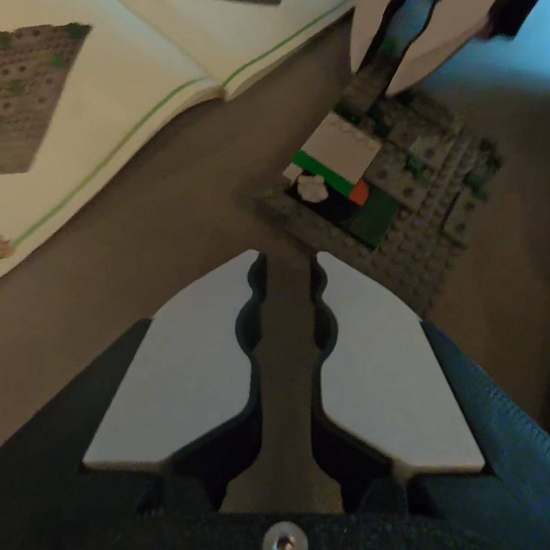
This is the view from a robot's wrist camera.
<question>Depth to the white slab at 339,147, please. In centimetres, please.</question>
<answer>around 19 cm</answer>
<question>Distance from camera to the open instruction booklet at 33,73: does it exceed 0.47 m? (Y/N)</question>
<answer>N</answer>
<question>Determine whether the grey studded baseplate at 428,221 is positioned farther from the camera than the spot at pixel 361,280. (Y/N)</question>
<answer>Y</answer>
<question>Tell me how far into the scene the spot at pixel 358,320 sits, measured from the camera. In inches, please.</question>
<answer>around 4 in</answer>
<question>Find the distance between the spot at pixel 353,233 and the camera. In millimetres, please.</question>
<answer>around 180 mm</answer>
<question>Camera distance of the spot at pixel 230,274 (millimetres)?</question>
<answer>around 113 mm</answer>
